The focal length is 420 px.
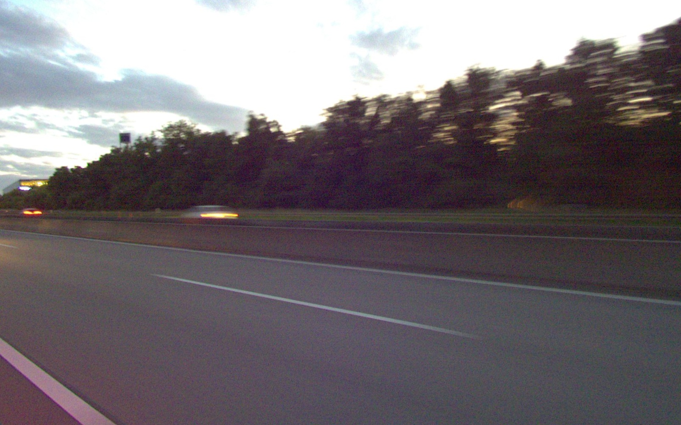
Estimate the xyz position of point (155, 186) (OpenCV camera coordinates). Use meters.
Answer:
(-31.08, -4.18, 68.97)

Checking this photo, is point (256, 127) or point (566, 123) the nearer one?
point (566, 123)

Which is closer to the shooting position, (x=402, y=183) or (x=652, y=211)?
(x=652, y=211)

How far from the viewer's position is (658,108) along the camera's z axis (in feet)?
92.4

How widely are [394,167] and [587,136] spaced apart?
14.9m

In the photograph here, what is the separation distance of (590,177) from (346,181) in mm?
21732

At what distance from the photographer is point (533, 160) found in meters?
32.2

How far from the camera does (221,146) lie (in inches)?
2430

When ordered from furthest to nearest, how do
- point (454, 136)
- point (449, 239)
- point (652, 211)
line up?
1. point (454, 136)
2. point (652, 211)
3. point (449, 239)

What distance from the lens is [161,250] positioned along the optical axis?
591 inches

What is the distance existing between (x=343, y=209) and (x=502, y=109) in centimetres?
1758

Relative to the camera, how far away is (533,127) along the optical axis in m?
35.1

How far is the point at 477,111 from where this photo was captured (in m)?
37.0

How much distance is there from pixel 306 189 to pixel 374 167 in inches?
330

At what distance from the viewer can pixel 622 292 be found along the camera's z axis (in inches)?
288

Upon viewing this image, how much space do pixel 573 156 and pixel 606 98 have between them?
5.00 m

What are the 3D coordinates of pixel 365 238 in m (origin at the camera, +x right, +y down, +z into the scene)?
(0.61, 0.65, 10.78)

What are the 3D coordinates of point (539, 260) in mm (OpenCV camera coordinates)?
(3779, 887, 8360)

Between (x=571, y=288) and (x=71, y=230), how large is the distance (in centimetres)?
2489

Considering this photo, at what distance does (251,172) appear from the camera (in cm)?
5724

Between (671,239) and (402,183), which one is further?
(402,183)

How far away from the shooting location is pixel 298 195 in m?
47.6

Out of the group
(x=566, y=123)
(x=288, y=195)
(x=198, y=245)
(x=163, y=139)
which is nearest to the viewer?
(x=198, y=245)
